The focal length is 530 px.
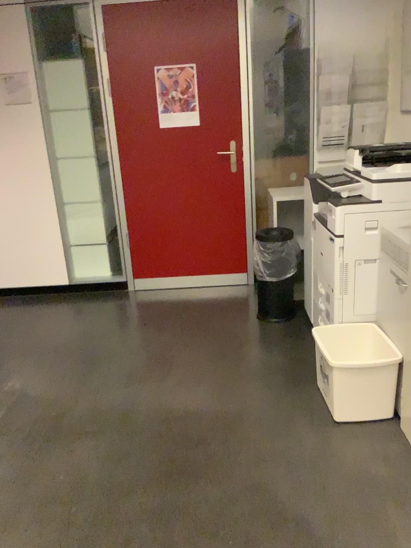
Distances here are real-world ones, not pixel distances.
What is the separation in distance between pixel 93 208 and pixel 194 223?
2.73ft

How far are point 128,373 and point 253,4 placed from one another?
2.66m

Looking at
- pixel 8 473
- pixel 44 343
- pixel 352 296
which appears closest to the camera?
pixel 8 473

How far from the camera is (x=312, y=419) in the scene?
7.92ft

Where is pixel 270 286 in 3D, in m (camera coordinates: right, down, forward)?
(0.44, 0.09, 3.53)

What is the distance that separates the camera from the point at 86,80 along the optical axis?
400cm

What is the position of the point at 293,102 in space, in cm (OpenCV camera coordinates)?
(66, -129, 396)

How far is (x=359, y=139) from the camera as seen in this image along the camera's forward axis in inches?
150

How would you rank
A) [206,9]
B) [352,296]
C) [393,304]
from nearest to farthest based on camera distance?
[393,304] < [352,296] < [206,9]

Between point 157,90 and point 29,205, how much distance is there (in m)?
1.33

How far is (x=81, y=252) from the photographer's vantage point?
14.3 feet

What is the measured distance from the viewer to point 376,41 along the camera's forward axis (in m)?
3.67

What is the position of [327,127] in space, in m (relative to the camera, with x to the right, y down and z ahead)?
(0.88, -1.06, 3.78)

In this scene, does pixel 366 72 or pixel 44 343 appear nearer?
pixel 44 343

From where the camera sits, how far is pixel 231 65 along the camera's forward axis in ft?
12.3

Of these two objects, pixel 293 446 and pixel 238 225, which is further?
pixel 238 225

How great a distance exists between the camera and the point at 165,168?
4.01m

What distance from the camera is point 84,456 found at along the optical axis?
7.45 feet

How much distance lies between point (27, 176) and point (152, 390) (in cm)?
215

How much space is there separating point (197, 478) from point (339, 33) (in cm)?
311

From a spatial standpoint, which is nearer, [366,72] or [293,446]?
[293,446]

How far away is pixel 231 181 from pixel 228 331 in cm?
123

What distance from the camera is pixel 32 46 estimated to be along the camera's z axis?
379 cm
